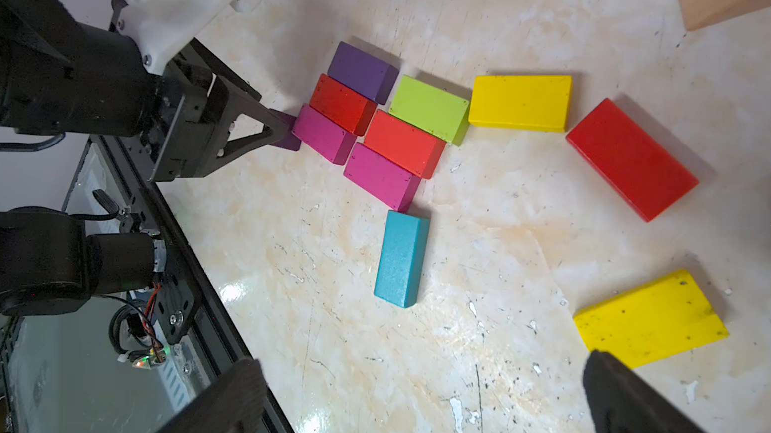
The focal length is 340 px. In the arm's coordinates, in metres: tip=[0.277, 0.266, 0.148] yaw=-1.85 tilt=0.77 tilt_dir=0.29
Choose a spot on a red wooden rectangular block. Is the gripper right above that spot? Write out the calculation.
Red wooden rectangular block: at (339, 103)
Where the gripper would land: (523, 302)
Error right in the image ≈ -0.142 m
Error up in the image ≈ 0.142 m
Image right, in the arm's axes = (cos(yaw), sin(yaw)) = (cos(-1.85), sin(-1.85)) = (-0.276, -0.961)
Image up, in the arm's axes = (-sin(yaw), cos(yaw)) = (0.961, -0.276)
Move = error right · image right + error up · image up = -0.142 · (-0.276, -0.961) + 0.142 · (0.961, -0.276) = (0.176, 0.097) m
Target = tip + move = (0.277, 0.266) + (0.176, 0.097) = (0.453, 0.363) m
Distance to move = √(0.176² + 0.097²) = 0.201 m
Lined up (within 0.02 m)? 0.201 ≥ 0.02, so no
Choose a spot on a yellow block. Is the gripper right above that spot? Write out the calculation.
Yellow block: at (659, 322)
Where the gripper would land: (523, 302)
Error right in the image ≈ 0.070 m
Error up in the image ≈ -0.001 m
Image right, in the arm's axes = (cos(yaw), sin(yaw)) = (cos(-1.85), sin(-1.85)) = (-0.276, -0.961)
Image up, in the arm's axes = (-sin(yaw), cos(yaw)) = (0.961, -0.276)
Move = error right · image right + error up · image up = 0.070 · (-0.276, -0.961) + (-0.001) · (0.961, -0.276) = (-0.020, -0.067) m
Target = tip + move = (0.277, 0.266) + (-0.020, -0.067) = (0.257, 0.199) m
Distance to move = √((-0.020)² + (-0.067)²) = 0.070 m
Lined up (within 0.02 m)? 0.070 ≥ 0.02, so no
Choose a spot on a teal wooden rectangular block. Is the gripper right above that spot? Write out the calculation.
Teal wooden rectangular block: at (406, 230)
Where the gripper would land: (523, 302)
Error right in the image ≈ -0.078 m
Error up in the image ≈ 0.043 m
Image right, in the arm's axes = (cos(yaw), sin(yaw)) = (cos(-1.85), sin(-1.85)) = (-0.276, -0.961)
Image up, in the arm's axes = (-sin(yaw), cos(yaw)) = (0.961, -0.276)
Move = error right · image right + error up · image up = -0.078 · (-0.276, -0.961) + 0.043 · (0.961, -0.276) = (0.063, 0.063) m
Target = tip + move = (0.277, 0.266) + (0.063, 0.063) = (0.340, 0.329) m
Distance to move = √(0.063² + 0.063²) = 0.089 m
Lined up (within 0.02 m)? 0.089 ≥ 0.02, so no
